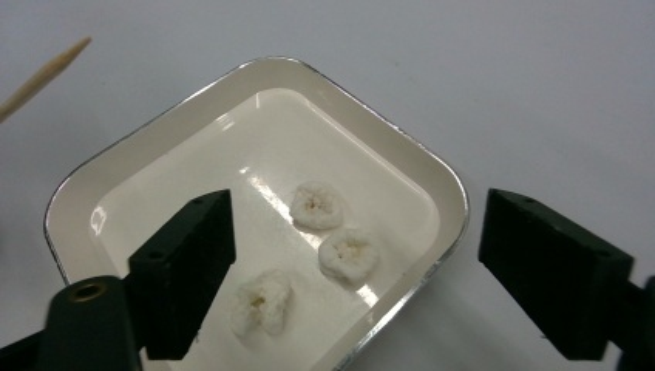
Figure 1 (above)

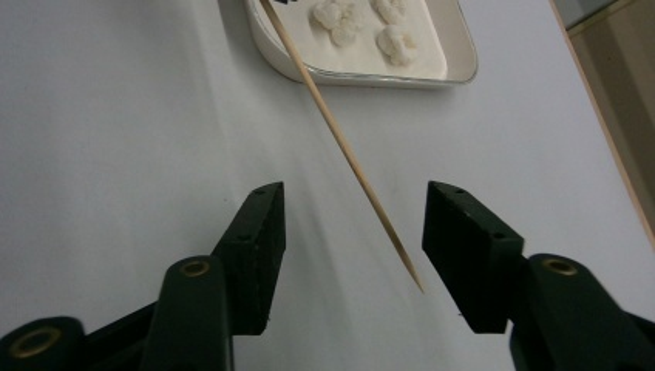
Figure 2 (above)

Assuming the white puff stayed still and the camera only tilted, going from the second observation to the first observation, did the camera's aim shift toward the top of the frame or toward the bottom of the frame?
toward the top of the frame
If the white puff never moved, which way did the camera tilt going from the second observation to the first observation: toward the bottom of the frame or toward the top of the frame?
toward the top of the frame
